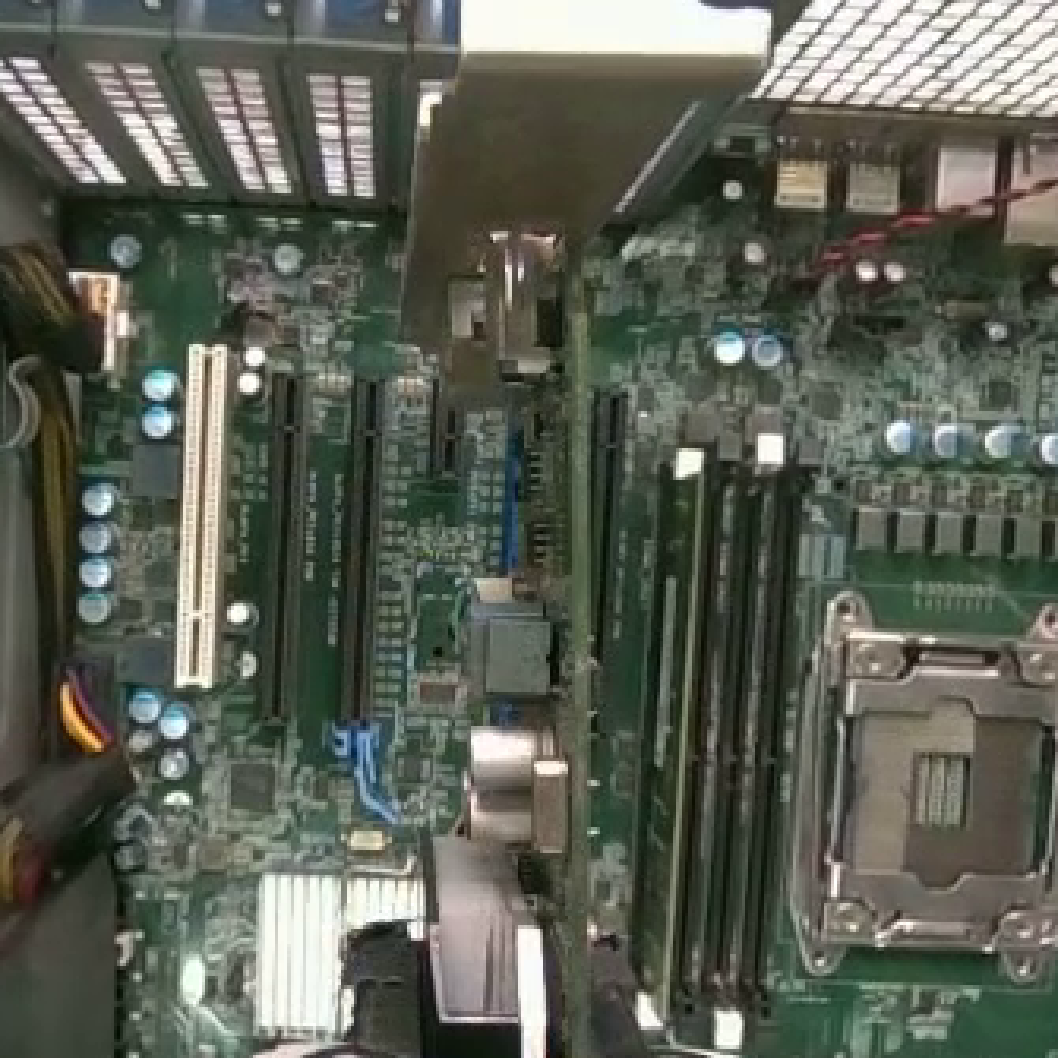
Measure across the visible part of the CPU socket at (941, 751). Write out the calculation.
Physical size ≈ 8.3 cm
Edge pixels: (931, 948), (948, 636)
Apparent size = √((948 - 931)² + (948 - 636)²) = 312 px
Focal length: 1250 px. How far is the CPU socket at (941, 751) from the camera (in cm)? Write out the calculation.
Depth = focal length · physical size / apparent size = 1250 · 8.3 / 312 = 33.3 cm
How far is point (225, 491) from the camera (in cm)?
31.3
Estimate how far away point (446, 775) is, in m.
0.33
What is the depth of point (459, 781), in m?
0.33
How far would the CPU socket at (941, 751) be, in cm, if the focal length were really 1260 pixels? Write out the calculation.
Depth = focal length · physical size / apparent size = 1260 · 8.3 / 312 = 33.5 cm
